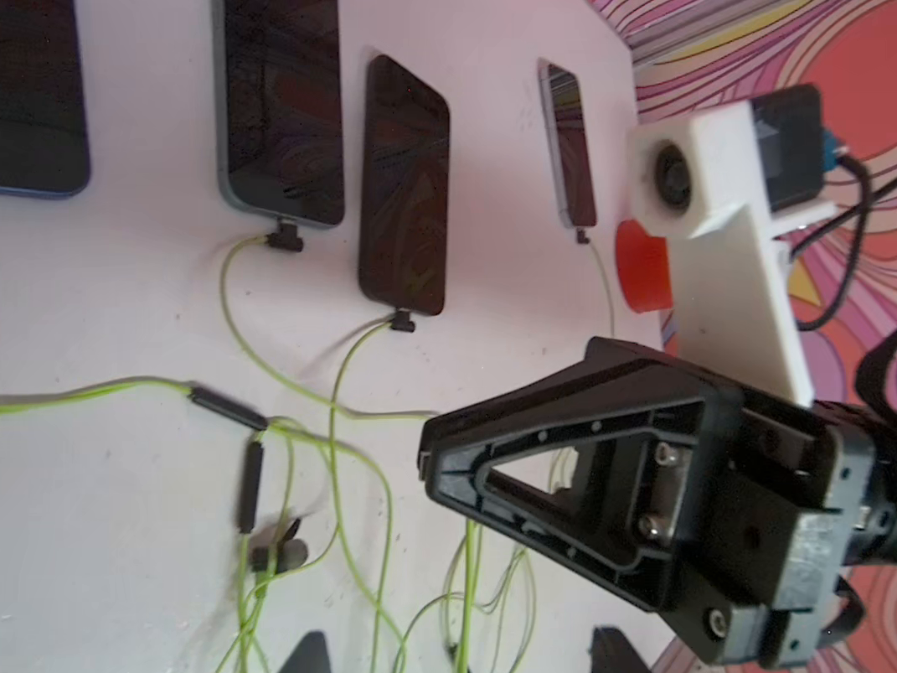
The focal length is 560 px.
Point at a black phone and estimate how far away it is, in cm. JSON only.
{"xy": [399, 246], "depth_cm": 34.6}
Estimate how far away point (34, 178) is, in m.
0.20
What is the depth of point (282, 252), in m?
0.28
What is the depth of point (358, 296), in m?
0.32
